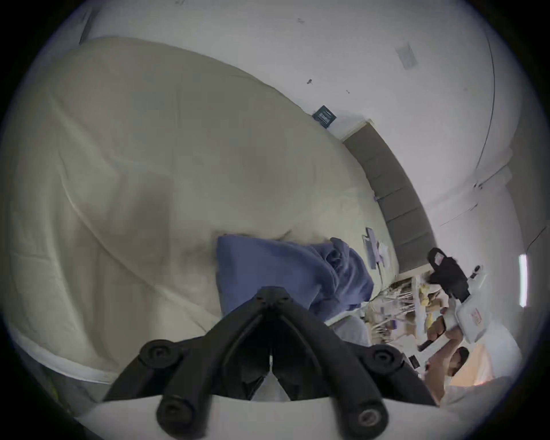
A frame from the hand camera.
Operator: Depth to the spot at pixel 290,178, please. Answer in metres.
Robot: 0.381 metres.
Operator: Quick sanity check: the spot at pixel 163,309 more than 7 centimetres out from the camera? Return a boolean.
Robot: True
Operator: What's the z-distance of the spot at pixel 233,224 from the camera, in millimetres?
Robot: 229 millimetres.
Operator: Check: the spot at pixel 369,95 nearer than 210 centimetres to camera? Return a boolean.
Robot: True
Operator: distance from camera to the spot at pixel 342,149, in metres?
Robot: 1.013 metres.
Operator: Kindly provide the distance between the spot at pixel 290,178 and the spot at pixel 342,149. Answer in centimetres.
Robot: 86.6 centimetres.
